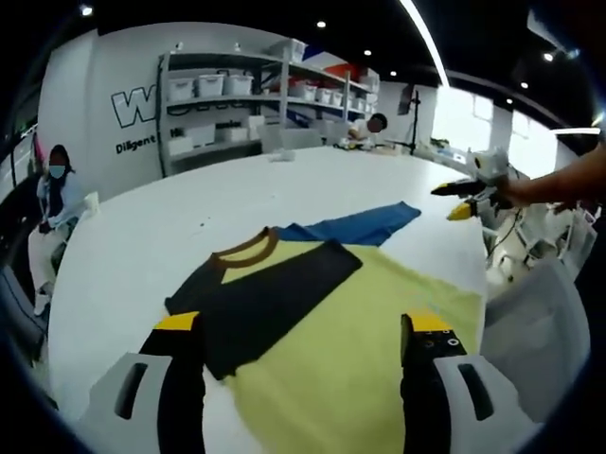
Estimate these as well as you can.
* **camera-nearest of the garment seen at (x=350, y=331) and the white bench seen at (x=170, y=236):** The garment
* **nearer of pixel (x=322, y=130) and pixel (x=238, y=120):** Pixel (x=238, y=120)
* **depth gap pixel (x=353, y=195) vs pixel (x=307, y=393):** 0.474 metres
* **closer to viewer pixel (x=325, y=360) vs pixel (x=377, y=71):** Pixel (x=325, y=360)
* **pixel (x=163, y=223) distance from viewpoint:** 0.426 metres
